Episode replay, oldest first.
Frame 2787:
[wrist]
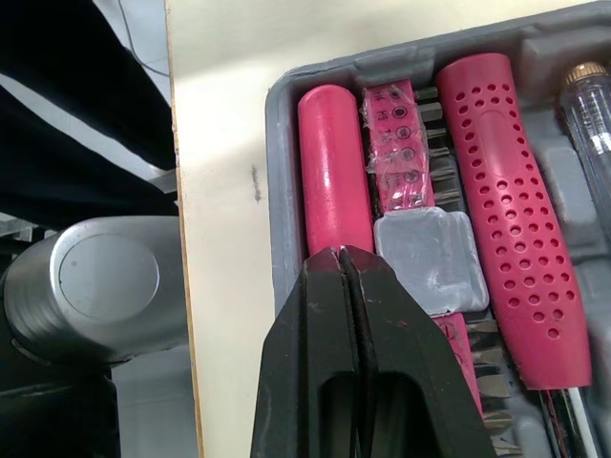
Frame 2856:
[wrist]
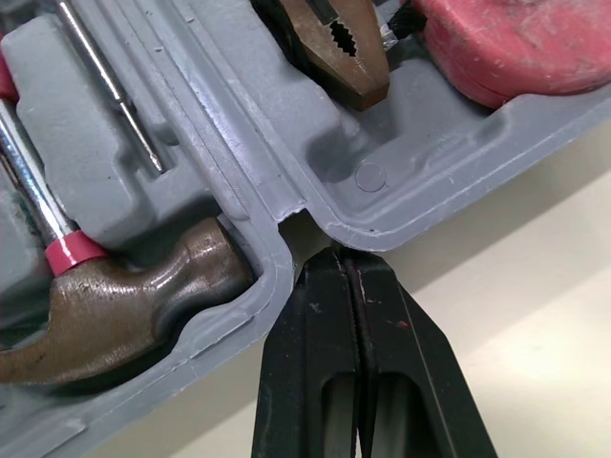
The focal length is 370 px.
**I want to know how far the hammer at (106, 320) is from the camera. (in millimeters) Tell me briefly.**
From the lens, the hammer at (106, 320) is about 86mm away.

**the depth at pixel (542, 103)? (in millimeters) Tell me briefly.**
The camera sees pixel (542, 103) at a depth of 81mm.

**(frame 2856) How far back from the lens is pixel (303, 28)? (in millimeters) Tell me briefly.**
The distance between the lens and pixel (303, 28) is 94mm.

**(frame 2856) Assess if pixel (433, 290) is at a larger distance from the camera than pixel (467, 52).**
Yep.

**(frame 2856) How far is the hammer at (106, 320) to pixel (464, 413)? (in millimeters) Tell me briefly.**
A string stretched from the hammer at (106, 320) to pixel (464, 413) would measure 76mm.

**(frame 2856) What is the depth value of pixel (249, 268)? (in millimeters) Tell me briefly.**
The depth of pixel (249, 268) is 83mm.

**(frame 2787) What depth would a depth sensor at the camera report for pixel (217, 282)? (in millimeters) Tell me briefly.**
The estimated depth of pixel (217, 282) from the camera is 132mm.

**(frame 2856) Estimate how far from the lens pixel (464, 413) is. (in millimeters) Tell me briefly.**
Looking through the camera, pixel (464, 413) is about 53mm away.

